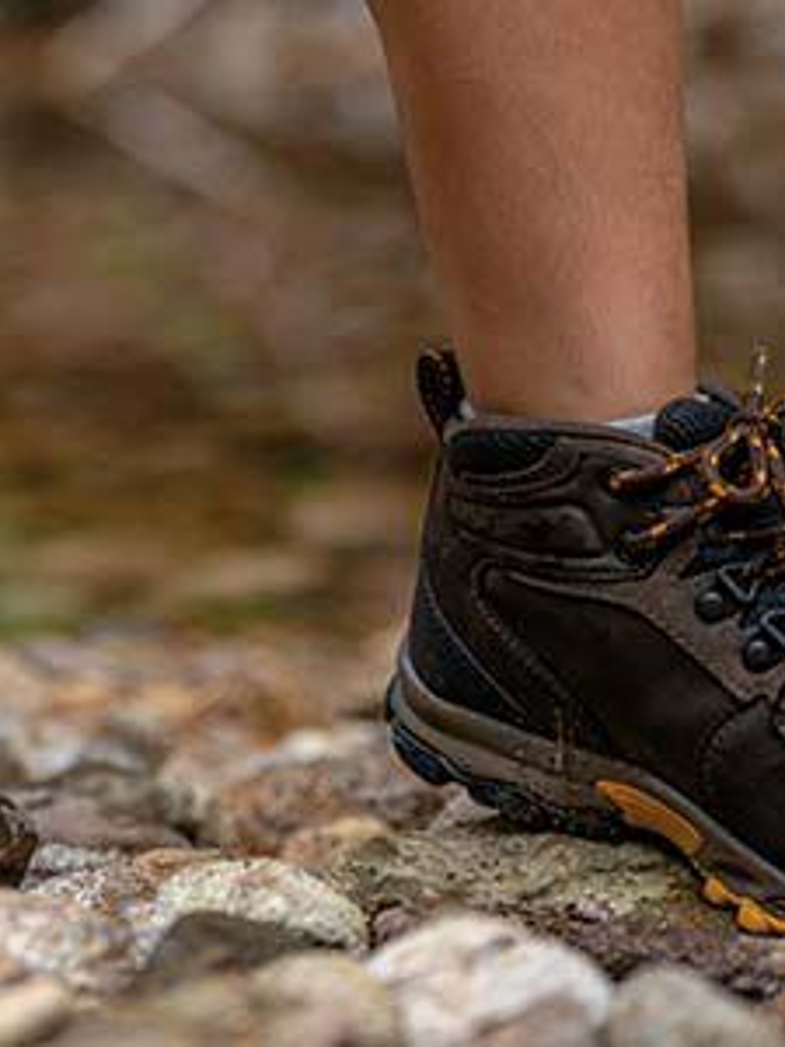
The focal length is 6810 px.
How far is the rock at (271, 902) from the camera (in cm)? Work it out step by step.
Endpoints: (152, 898), (366, 918)
Actual size ≈ 7.4 cm
Apparent size = √((366 - 152)² + (918 - 898)²) = 215 px
Depth = focal length × actual size / apparent size = 6810 × 7.4 / 215 = 234.4 cm
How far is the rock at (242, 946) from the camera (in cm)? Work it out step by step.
Endpoints: (140, 976), (323, 942)
Actual size ≈ 6.1 cm
Apparent size = √((323 - 140)² + (976 - 942)²) = 186 px
Depth = focal length × actual size / apparent size = 6810 × 6.1 / 186 = 223.3 cm
